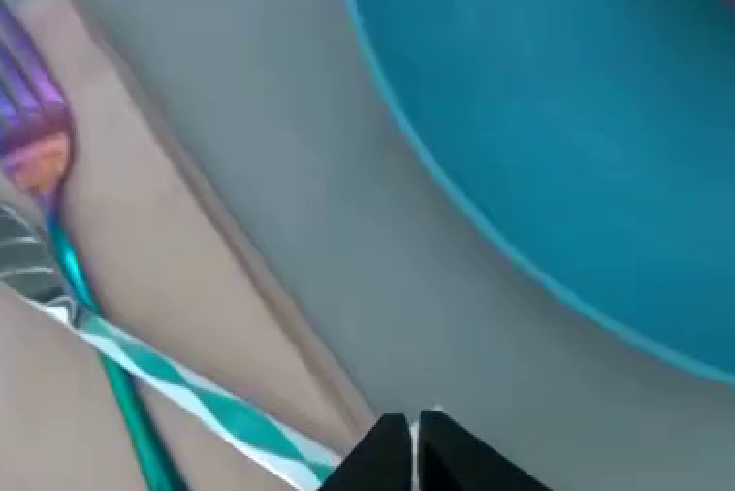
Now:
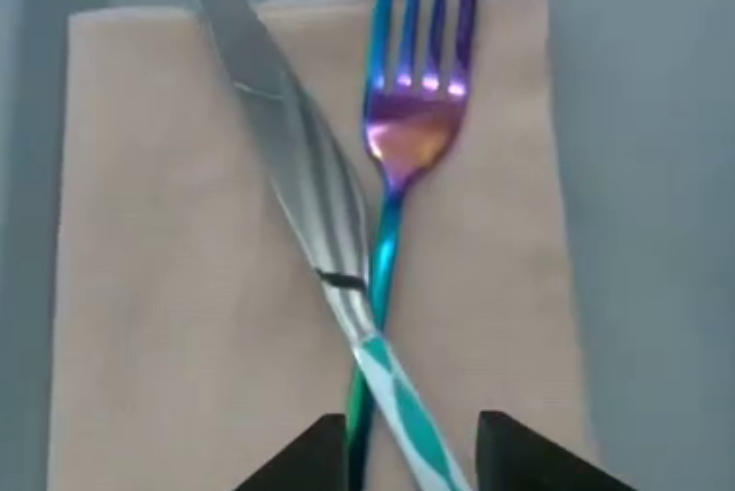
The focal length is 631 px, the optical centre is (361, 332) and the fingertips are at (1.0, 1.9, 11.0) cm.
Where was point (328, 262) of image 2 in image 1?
[27, 289]
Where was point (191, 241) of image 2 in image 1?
out of view
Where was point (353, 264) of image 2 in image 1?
[53, 280]
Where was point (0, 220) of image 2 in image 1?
out of view
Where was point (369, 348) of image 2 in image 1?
[91, 330]
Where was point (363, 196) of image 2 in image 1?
[28, 225]
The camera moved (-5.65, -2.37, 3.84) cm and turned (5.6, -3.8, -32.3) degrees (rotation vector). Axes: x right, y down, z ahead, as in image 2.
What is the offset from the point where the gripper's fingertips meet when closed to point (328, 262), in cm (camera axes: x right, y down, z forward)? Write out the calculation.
Same point in image 1: (27, 289)
Lens distortion: small
Corrected for the turn = (27, 289) rotated by (-5.6, 3.8, 32.3) degrees = (135, 195)
Shift in x = 135 - 328 = -193 px
Pixels from centre = 135 - 361 = -226 px
Depth = (focal length * move right - pixels from centre * move ahead) / shift = (631 * (-5.65) - (-226) * 3.84) / (-193) = (-3565.15 - (-867.84)) / (-193) = -2697.31 / (-193) = 14.0 cm
Right of the camera = (x - centre x) * depth / focal length = (328 - 361) * 14.0 / 631 = -0.7 cm
Down from the camera = (y - centre y) * depth / focal length = (262 - 332) * 14.0 / 631 = -1.6 cm
From the fingertips = (right, down, depth) - fingertips = (-0.7, -1.6, 14.0) - (1.0, 1.9, 11.0) = (-1.7, -3.5, 3.0) cm
Would closing now pinch that exact spot? no
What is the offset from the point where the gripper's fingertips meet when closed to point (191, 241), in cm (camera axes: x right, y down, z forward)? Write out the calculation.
Same point in image 1: out of view, so can't triangulate
Depth by eye ~ 15.2 cm
Right of the camera = (x - centre x) * depth / focal length = (191 - 361) * 15.2 / 631 = -4.1 cm
Down from the camera = (y - centre y) * depth / focal length = (241 - 332) * 15.2 / 631 = -2.2 cm
From the fingertips = (right, down, depth) - fingertips = (-4.1, -2.2, 15.2) - (1.0, 1.9, 11.0) = (-5.1, -4.1, 4.2) cm
Would closing now pinch that exact spot? no
